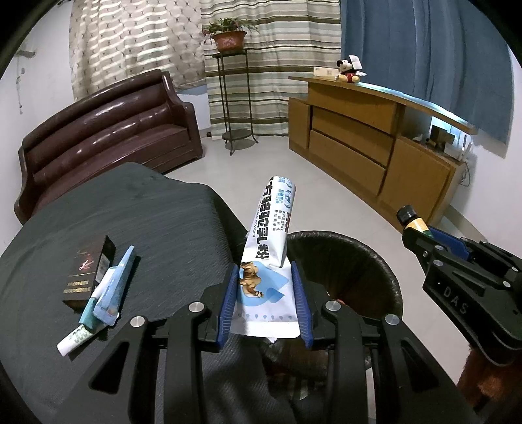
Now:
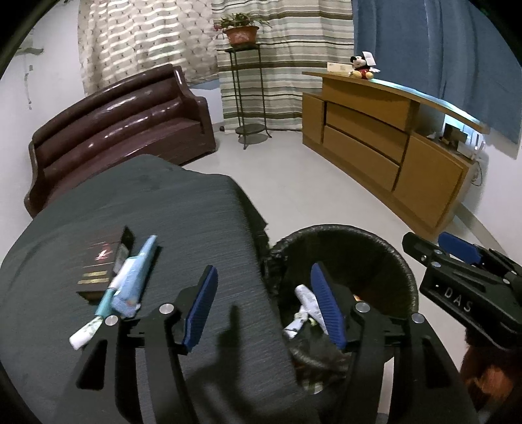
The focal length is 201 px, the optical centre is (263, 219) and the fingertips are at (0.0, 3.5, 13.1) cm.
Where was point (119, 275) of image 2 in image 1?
[101, 285]
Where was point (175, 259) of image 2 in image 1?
[154, 268]
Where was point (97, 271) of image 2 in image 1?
[80, 281]
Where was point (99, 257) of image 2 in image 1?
[82, 267]
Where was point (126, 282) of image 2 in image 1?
[106, 292]
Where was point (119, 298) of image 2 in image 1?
[100, 307]
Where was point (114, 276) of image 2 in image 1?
[96, 286]
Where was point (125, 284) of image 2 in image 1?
[106, 294]
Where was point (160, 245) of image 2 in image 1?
[138, 255]
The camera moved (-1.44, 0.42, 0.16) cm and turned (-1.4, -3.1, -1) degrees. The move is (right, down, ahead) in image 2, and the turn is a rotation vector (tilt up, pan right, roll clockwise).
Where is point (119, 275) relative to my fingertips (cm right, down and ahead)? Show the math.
In image 1: (101, 285)
Lens distortion: too large to triangulate
Depth by eye ≈ 14.6 cm
Right of the camera ≈ -13.4 cm
Down from the camera ≈ 5.2 cm
Offset = (right, down, depth) − fingertips = (-13.4, 5.2, 14.6) − (0.0, 3.5, 13.1) = (-13.4, 1.7, 1.5) cm
If I closed now, would that point be between the fingertips? no
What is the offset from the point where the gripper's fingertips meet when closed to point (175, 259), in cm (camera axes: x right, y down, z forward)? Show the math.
In image 1: (154, 268)
Lens distortion: too large to triangulate
Depth by eye ≈ 18.0 cm
Right of the camera ≈ -8.6 cm
Down from the camera ≈ 3.9 cm
Offset = (right, down, depth) − fingertips = (-8.6, 3.9, 18.0) − (0.0, 3.5, 13.1) = (-8.6, 0.4, 4.9) cm
If I closed now, would that point be between the fingertips? no
